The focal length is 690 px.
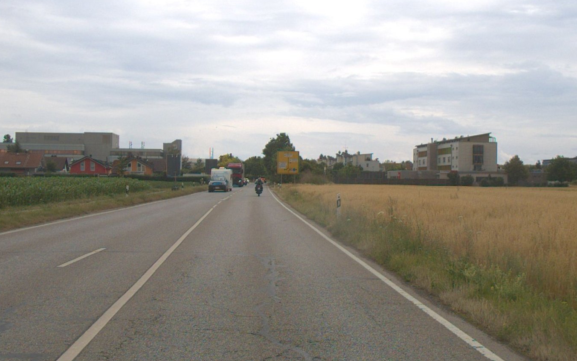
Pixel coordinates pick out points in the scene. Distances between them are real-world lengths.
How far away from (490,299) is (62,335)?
5095mm

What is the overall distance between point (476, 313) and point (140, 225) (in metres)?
15.3

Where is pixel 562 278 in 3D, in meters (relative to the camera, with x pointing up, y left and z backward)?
(-1.12, -3.30, -8.44)

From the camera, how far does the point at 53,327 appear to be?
22.4 ft

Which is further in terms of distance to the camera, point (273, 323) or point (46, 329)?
point (273, 323)

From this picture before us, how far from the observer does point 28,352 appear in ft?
19.9

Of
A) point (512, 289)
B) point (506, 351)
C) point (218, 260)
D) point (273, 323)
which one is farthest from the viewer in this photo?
point (218, 260)

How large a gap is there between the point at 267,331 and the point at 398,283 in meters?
4.10

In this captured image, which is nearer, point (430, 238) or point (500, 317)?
point (500, 317)

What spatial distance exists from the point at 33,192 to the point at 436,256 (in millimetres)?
34337

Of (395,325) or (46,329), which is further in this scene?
(395,325)

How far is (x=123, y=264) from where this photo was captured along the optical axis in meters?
11.9

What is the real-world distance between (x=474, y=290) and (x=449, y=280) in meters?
0.88

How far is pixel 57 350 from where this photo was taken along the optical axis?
19.8 feet

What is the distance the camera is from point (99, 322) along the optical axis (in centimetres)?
717

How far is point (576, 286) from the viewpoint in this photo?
304 inches

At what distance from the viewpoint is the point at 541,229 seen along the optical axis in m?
12.4

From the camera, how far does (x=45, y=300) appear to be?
8.38 metres

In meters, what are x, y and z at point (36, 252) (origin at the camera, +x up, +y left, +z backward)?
(-1.40, 5.13, -13.82)

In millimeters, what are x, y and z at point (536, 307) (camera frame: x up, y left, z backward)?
(-1343, -2757, -7781)

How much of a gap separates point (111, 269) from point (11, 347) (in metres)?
5.13

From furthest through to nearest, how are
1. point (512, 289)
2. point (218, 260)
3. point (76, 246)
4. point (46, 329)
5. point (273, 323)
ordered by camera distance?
point (76, 246), point (218, 260), point (512, 289), point (273, 323), point (46, 329)

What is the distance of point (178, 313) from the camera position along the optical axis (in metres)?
7.84
